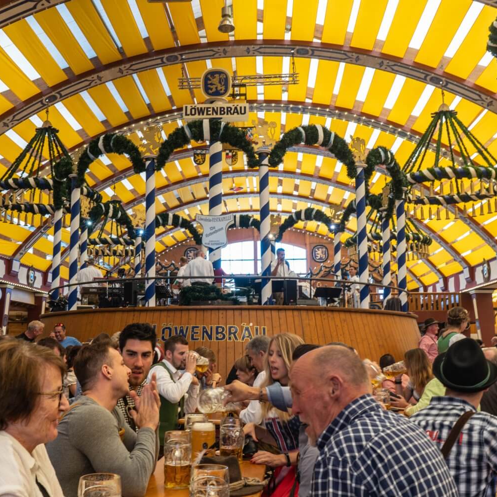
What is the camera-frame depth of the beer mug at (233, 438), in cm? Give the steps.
Opposite edges: (232, 417), (231, 456)
True size across the view ≈ 14.5 cm
Apparent size = √((232 - 231)² + (456 - 417)²) = 39 px
Focal length ≈ 560 px
Distance from the camera = focal length · true size / apparent size = 560 · 14.5 / 39 = 208.2 cm
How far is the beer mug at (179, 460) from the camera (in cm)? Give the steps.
Opposite edges: (177, 430), (177, 490)
True size across the view ≈ 20.4 cm
Apparent size = 490 - 430 = 60 px
Distance from the camera = focal length · true size / apparent size = 560 · 20.4 / 60 = 190.4 cm
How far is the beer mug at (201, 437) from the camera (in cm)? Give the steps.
Opposite edges: (199, 421), (199, 452)
True size across the view ≈ 12.1 cm
Apparent size = 452 - 421 = 31 px
Distance from the camera = focal length · true size / apparent size = 560 · 12.1 / 31 = 218.6 cm
